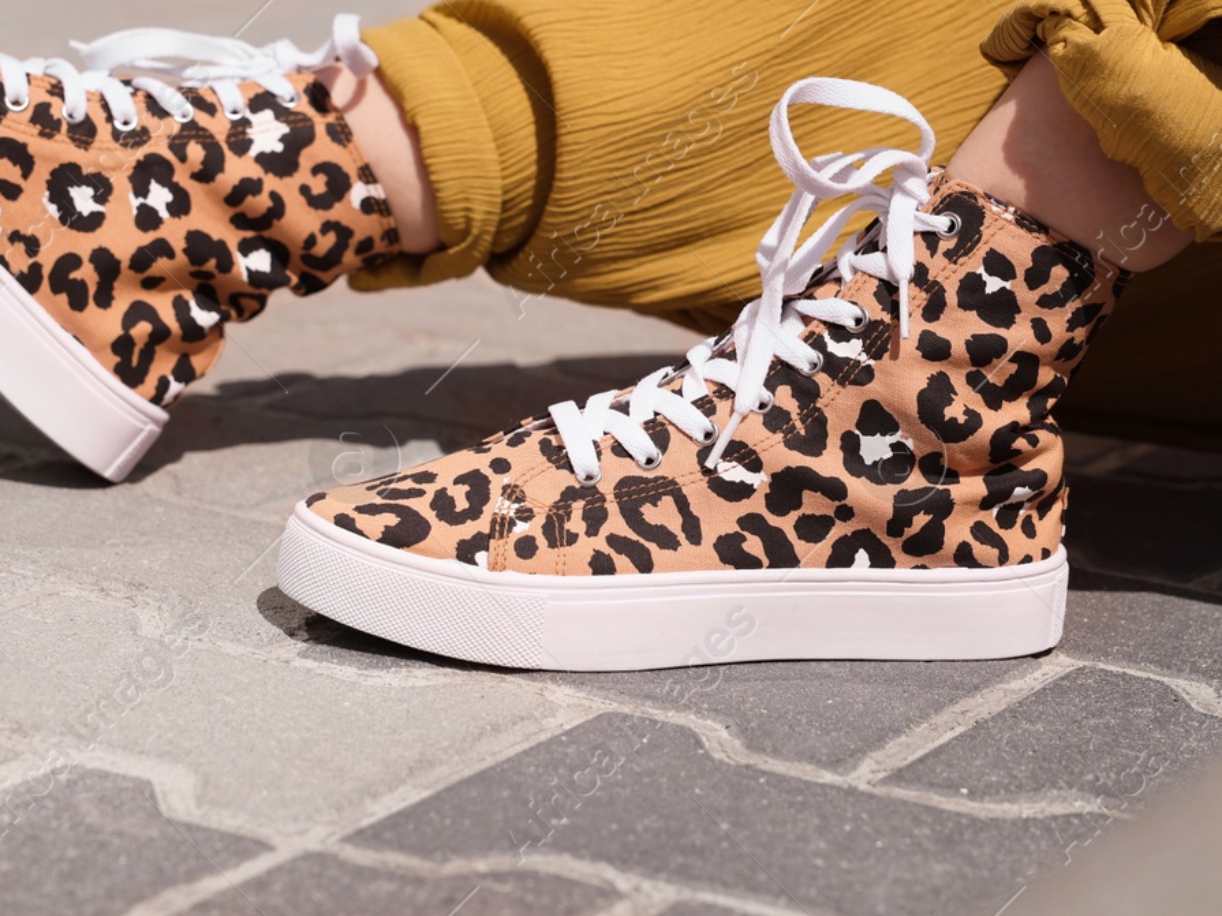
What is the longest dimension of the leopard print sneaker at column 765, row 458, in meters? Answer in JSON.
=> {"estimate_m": 0.3}
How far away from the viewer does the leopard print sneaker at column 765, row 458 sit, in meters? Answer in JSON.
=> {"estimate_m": 1.1}
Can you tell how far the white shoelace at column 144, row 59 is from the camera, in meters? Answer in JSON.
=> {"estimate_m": 1.3}
